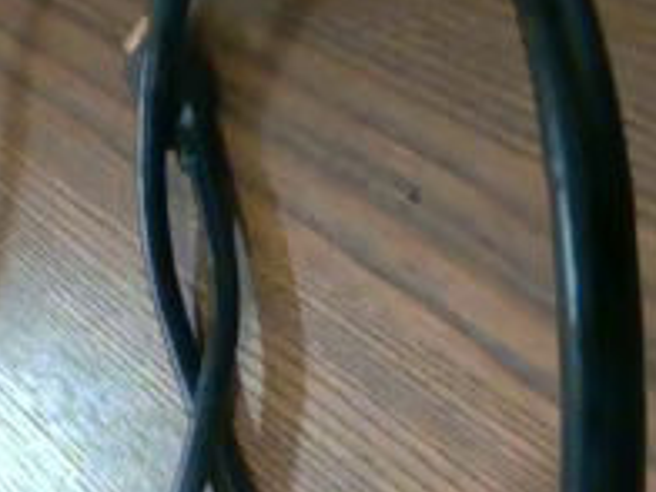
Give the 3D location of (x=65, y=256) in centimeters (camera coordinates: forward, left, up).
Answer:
(23.2, 5.7, -0.3)

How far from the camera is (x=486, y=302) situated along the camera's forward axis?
0.587 ft

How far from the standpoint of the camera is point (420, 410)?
0.18 metres

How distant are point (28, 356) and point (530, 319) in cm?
11.3

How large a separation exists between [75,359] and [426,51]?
97 millimetres

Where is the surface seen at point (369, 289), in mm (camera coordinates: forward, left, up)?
(190, -6, -7)

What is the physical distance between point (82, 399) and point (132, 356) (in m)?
0.02

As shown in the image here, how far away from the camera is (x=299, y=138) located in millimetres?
200

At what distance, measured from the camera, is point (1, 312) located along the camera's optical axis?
0.24 m

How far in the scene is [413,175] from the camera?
0.19 meters

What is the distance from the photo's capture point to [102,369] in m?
0.22

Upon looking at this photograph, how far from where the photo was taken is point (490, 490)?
0.18 metres

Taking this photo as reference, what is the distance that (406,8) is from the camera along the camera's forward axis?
19.1 centimetres

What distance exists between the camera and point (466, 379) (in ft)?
0.59

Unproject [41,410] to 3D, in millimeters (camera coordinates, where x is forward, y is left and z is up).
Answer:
(231, 61, -36)
